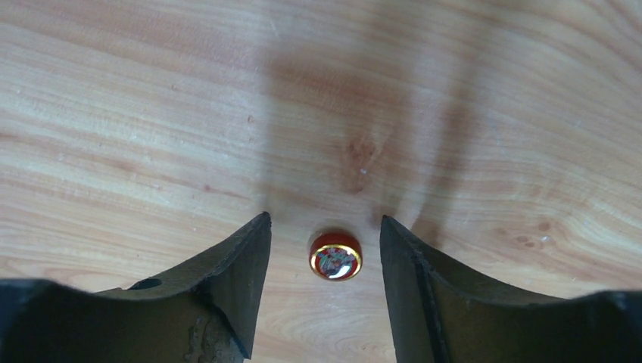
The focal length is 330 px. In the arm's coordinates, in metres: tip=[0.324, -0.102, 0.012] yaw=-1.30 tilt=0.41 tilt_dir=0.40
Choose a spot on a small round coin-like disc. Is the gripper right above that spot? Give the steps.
Small round coin-like disc: at (335, 249)
Going straight down, the gripper lands at: (324, 218)
Error right in the image ≈ 0.006 m
Error up in the image ≈ -0.012 m
Image right, in the arm's axes = (cos(yaw), sin(yaw)) = (cos(-1.30), sin(-1.30)) = (0.267, -0.964)
Image up, in the arm's axes = (-sin(yaw), cos(yaw)) = (0.964, 0.267)
Move = error right × image right + error up × image up = 0.006 × (0.267, -0.964) + (-0.012) × (0.964, 0.267) = (-0.010, -0.009) m
Goal = tip + move = (0.324, -0.102) + (-0.010, -0.009) = (0.314, -0.111) m
Length of the move = √((-0.010)² + (-0.009)²) = 0.013 m
Lined up (within 0.02 m)? 0.013 < 0.02, so yes
